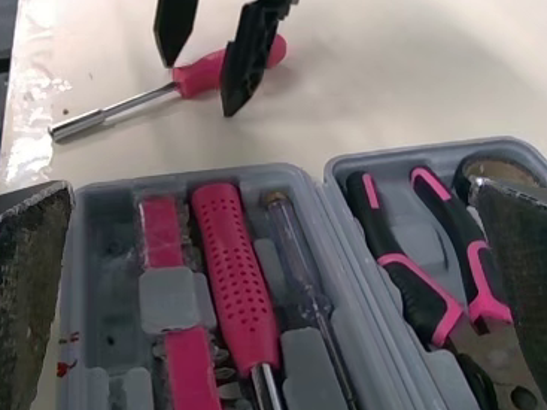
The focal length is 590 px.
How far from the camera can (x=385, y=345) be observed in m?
0.227

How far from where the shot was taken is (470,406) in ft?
0.700

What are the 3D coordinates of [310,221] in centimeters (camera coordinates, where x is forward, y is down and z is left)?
(27.1, 0.7, -1.6)

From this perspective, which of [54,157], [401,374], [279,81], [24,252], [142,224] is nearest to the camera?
[24,252]

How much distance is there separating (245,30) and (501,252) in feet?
0.852

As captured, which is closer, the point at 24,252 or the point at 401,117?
the point at 24,252

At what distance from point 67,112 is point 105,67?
5.6 centimetres

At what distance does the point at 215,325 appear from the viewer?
23.5 centimetres

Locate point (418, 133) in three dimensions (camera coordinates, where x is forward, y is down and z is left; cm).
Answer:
(35.4, -4.3, -8.5)

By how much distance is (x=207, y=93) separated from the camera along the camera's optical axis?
0.375m

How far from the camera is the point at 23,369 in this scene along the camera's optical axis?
0.247ft

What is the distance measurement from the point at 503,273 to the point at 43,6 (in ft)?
1.549

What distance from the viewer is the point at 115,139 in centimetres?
33.8

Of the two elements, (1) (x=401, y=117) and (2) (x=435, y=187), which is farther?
(1) (x=401, y=117)

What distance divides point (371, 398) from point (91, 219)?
0.151 m

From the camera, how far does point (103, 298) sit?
0.245 m

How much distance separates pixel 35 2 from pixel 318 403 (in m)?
0.419

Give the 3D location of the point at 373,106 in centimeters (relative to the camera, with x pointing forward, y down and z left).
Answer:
(37.3, -6.3, -6.2)

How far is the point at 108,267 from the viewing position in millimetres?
258

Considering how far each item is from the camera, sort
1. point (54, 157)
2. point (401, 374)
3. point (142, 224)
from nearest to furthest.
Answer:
point (401, 374) → point (142, 224) → point (54, 157)

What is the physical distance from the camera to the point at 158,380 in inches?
8.52

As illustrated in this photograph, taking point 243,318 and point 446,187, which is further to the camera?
point 446,187

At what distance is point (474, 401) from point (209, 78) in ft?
0.793
